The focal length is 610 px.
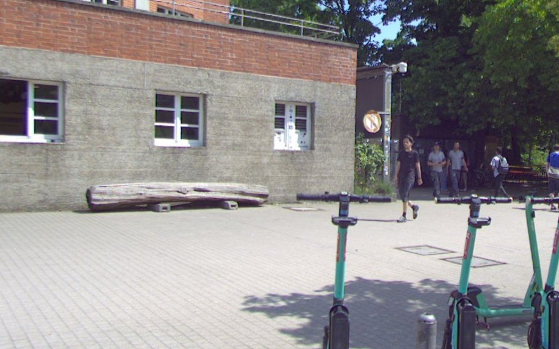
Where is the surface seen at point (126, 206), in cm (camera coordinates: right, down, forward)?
(-318, 65, 1359)

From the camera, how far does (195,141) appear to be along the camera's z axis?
47.8ft

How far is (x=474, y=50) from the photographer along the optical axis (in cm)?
2376

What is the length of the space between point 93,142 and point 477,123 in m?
16.2

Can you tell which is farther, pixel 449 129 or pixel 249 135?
pixel 449 129

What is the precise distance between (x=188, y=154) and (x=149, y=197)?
1485 millimetres

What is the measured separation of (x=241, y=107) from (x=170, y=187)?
2.68 m

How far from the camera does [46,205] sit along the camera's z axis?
12.9 meters

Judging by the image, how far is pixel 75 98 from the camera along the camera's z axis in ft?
42.8

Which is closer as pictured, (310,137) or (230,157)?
(230,157)

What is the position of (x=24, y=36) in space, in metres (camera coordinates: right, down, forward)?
(-4.81, -2.55, 12.59)

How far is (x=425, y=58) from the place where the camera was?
84.0ft

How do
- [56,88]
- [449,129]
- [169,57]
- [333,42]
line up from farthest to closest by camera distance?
[449,129]
[333,42]
[169,57]
[56,88]

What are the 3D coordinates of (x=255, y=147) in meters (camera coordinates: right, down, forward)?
(-0.52, -0.64, 15.05)

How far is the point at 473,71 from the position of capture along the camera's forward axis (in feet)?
83.6

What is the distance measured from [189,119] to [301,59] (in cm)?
359

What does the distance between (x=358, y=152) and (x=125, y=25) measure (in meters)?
7.17

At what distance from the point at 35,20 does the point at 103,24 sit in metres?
1.25

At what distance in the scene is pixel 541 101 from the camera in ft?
82.2

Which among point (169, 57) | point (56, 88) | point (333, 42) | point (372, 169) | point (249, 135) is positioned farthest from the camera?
point (372, 169)

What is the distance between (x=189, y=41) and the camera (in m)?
14.2

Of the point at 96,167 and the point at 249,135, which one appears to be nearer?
the point at 96,167

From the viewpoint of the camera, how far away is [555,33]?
605 cm
